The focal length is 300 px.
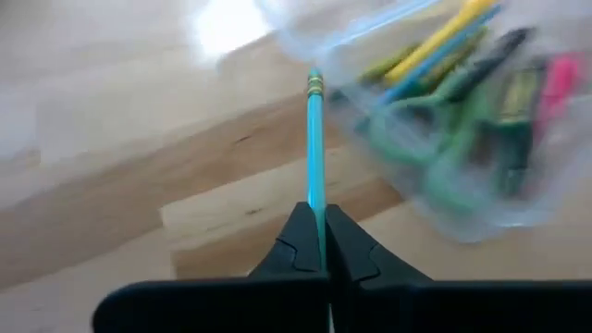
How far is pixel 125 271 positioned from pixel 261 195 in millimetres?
72

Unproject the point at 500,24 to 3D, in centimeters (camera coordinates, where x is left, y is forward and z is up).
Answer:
(-17.3, 25.3, 12.4)

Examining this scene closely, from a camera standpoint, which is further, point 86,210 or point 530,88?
point 530,88

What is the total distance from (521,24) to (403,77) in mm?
156

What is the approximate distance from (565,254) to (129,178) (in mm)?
235

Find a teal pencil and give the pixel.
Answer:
(315, 147)

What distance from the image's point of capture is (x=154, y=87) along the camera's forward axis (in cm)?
19.0

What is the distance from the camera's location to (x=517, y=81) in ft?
0.65

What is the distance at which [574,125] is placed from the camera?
206 millimetres

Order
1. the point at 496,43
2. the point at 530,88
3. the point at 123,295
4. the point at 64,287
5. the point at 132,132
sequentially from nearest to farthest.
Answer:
the point at 123,295
the point at 64,287
the point at 132,132
the point at 530,88
the point at 496,43

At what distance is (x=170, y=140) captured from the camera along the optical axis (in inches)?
6.76

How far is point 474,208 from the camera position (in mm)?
164

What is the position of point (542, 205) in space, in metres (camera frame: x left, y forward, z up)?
(-0.142, 0.172, -0.021)

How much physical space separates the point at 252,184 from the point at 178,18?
153 millimetres

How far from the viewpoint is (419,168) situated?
0.17 meters

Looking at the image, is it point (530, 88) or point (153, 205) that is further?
point (530, 88)

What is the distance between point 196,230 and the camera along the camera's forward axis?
0.482 feet

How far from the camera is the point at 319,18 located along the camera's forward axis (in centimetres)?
24.0
